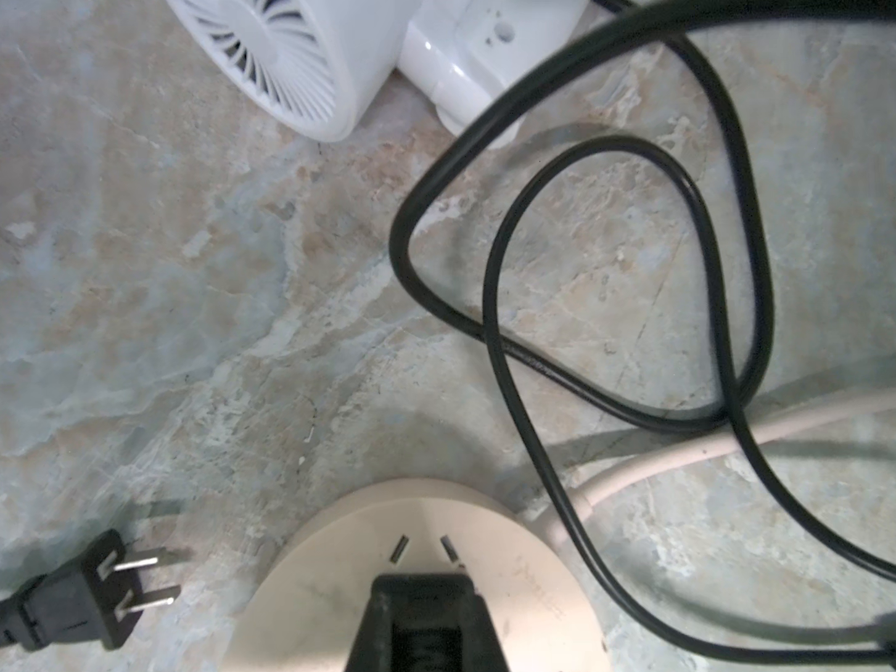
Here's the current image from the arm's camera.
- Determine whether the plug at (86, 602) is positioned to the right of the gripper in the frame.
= No.
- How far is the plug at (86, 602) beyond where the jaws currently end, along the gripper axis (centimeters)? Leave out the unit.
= 1.0
